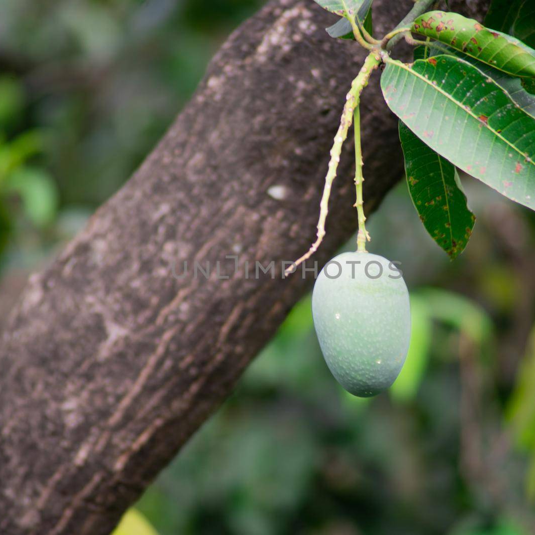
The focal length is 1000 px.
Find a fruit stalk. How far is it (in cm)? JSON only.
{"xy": [337, 148], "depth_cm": 63.1}
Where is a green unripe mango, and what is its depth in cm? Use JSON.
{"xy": [361, 322], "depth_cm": 66.8}
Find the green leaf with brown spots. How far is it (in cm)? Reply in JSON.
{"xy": [525, 158], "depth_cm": 63.3}
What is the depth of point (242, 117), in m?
0.908
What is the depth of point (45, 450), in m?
0.942
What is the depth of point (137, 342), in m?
0.934
